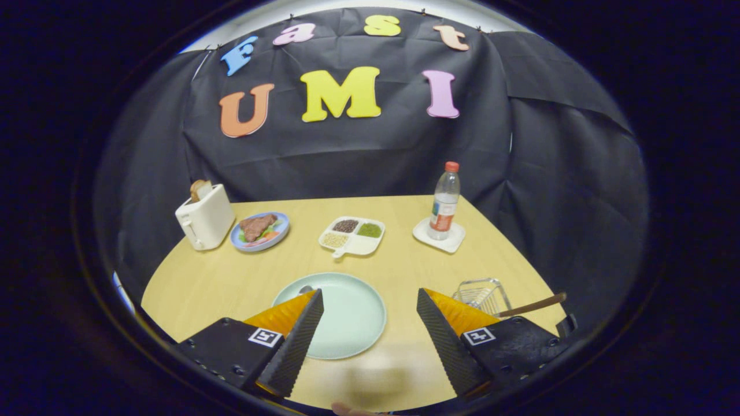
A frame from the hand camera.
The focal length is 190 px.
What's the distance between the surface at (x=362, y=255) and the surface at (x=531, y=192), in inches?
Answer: Roughly 34.6 inches in a straight line.
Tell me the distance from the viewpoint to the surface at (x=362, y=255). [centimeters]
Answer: 43.6 centimeters.
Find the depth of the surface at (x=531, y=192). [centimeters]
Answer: I'd estimate 68.0 centimeters.
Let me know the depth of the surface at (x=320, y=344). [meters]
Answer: Its depth is about 0.212 meters.
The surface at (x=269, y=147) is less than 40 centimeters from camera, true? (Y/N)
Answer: N
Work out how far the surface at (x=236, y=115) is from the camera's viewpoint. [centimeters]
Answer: Looks like 56.2 centimeters.
